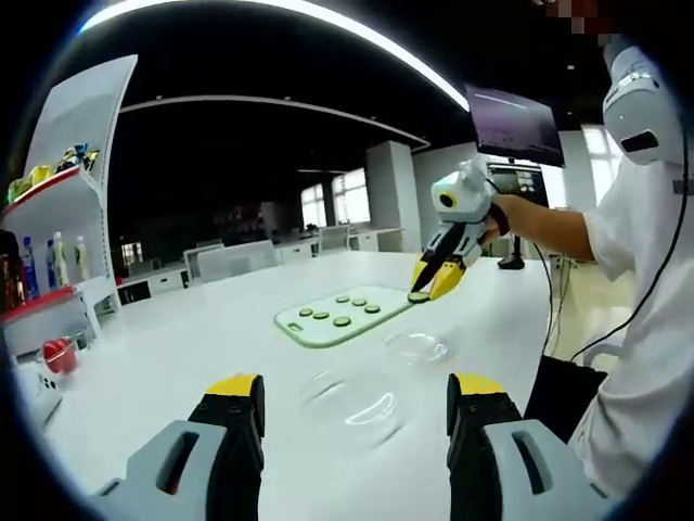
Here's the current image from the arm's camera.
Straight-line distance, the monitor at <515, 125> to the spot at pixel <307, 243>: 100.1 in.
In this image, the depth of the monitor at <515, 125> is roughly 27.1 in.
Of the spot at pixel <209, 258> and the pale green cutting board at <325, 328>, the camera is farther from the spot at pixel <209, 258>.
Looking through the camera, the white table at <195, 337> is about 14.9 in away.
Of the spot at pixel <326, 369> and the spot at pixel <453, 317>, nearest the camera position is the spot at pixel <326, 369>.
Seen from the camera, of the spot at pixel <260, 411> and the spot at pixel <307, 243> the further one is the spot at pixel <307, 243>.
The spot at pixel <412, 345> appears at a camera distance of 12.1 in.
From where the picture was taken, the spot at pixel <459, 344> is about 11.3 in away.
